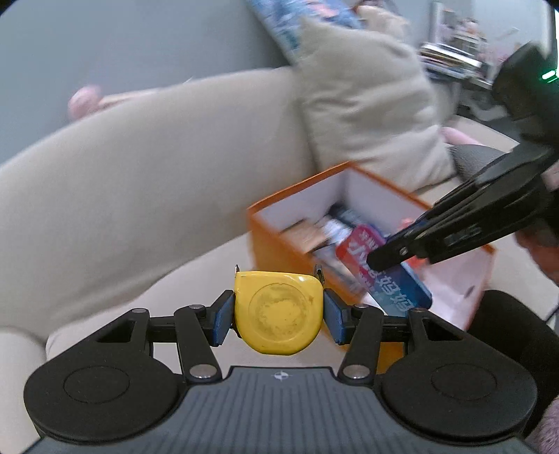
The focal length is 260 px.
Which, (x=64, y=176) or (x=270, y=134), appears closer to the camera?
(x=64, y=176)

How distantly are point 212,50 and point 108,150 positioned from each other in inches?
14.45

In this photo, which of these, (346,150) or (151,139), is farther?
(346,150)

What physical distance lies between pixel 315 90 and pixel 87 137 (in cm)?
40.9

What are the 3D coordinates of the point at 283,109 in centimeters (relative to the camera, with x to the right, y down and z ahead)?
(0.3, -25.1, 47.8)

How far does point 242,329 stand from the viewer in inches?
4.83

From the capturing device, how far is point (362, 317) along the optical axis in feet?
0.303

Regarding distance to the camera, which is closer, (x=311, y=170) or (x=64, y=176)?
(x=64, y=176)

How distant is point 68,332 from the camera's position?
1.000 feet

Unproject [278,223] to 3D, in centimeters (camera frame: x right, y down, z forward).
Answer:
(-0.5, -1.8, 38.8)

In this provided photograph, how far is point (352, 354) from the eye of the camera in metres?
0.070

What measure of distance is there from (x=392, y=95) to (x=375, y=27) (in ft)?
1.179

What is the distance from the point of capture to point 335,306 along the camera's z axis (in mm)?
113

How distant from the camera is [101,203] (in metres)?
0.339

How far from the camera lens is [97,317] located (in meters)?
0.334

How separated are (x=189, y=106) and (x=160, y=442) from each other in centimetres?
45.8

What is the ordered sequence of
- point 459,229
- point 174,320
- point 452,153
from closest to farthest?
point 174,320
point 459,229
point 452,153

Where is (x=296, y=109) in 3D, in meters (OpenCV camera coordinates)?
(0.029, -0.258, 0.492)

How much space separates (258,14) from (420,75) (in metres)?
0.437

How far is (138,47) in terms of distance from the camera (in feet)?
1.272

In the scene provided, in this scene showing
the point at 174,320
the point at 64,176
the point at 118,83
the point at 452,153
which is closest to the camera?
the point at 174,320

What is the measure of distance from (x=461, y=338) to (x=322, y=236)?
32.5 centimetres

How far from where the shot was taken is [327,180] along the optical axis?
41.9 centimetres
